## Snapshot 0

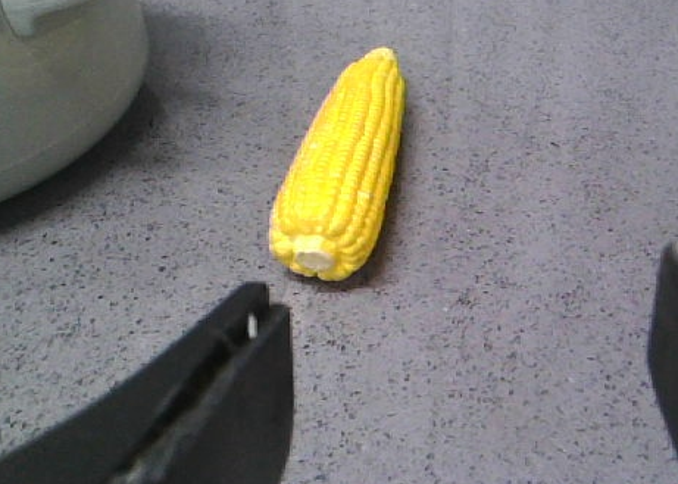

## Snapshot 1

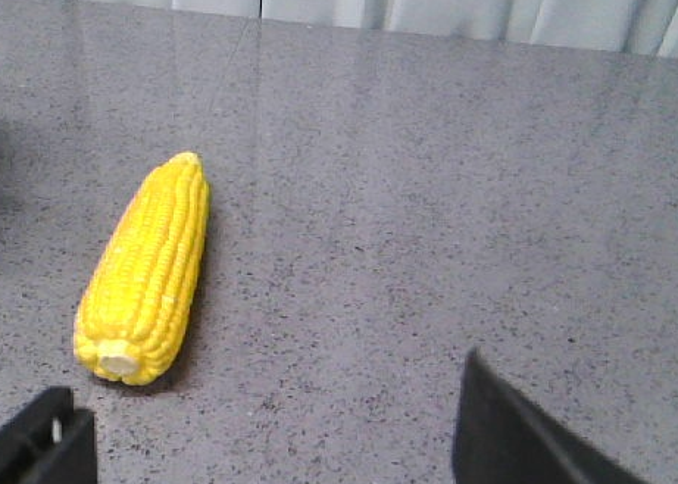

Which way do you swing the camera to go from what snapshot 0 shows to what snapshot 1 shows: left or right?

Right.

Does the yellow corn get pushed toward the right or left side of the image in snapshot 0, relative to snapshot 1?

Right.

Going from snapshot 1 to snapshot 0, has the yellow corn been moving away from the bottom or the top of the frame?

The bottom.

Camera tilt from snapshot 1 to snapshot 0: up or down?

Down.

